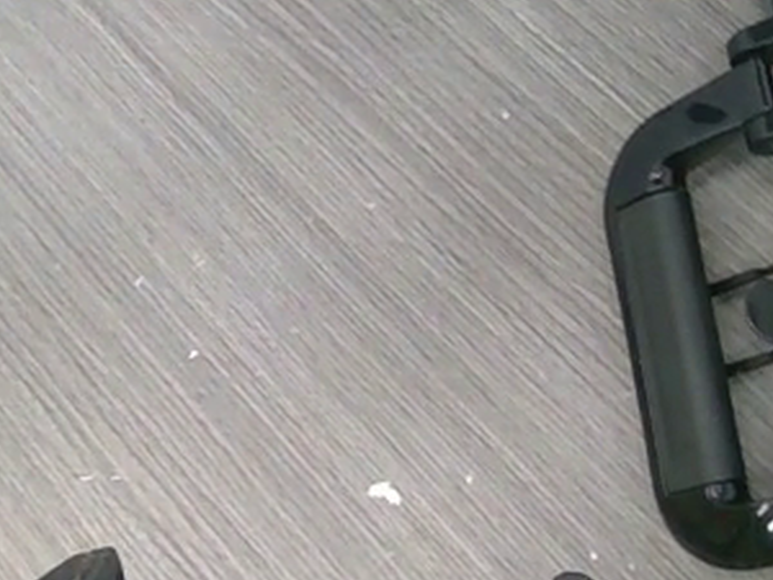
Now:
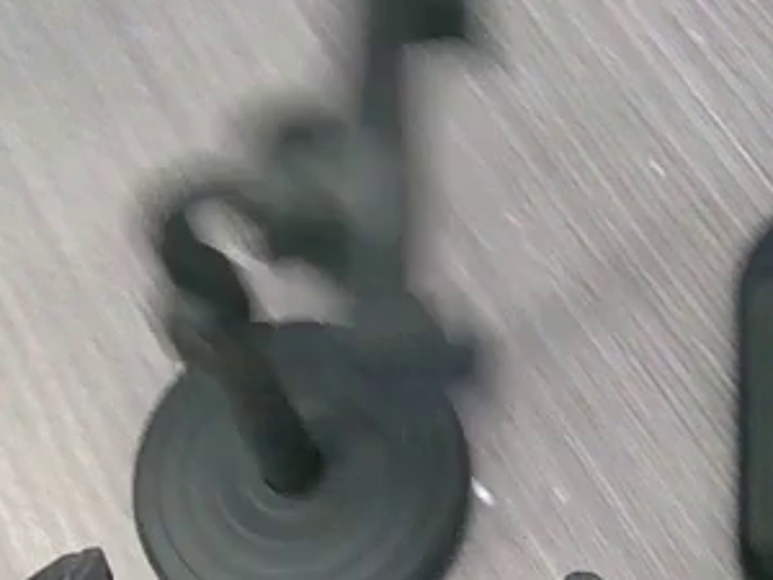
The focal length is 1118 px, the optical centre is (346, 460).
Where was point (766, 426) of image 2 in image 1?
[657, 365]
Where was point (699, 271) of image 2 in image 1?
[568, 213]
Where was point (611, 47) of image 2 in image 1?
out of view
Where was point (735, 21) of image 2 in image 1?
out of view
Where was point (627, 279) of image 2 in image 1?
[496, 239]
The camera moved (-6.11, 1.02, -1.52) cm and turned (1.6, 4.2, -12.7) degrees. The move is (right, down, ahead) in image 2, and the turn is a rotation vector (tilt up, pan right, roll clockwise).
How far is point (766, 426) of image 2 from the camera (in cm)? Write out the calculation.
In image 1: (657, 365)
Lens distortion: small
Without the rotation = (657, 365) rotated by (-1.6, -4.2, 12.7) degrees = (580, 458)
Parallax in x = 580 − 766 = -186 px
Pixels from centre = 580 − 346 = 234 px
Depth = (focal length × move right − pixels from centre × move ahead) ÷ parallax = (1118 × (-6.11) − 234 × (-1.52)) ÷ (-186) = (-6830.98 − (-355.68)) ÷ (-186) = -6475.3 ÷ (-186) = 34.8 cm
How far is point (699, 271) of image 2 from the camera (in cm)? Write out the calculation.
In image 1: (568, 213)
Lens distortion: small
Without the rotation = (568, 213) rotated by (-1.6, -4.2, 12.7) degrees = (528, 293)
Parallax in x = 528 − 699 = -171 px
Pixels from centre = 528 − 346 = 182 px
Depth = (focal length × move right − pixels from centre × move ahead) ÷ parallax = (1118 × (-6.11) − 182 × (-1.52)) ÷ (-171) = (-6830.98 − (-276.64)) ÷ (-171) = -6554.34 ÷ (-171) = 38.3 cm
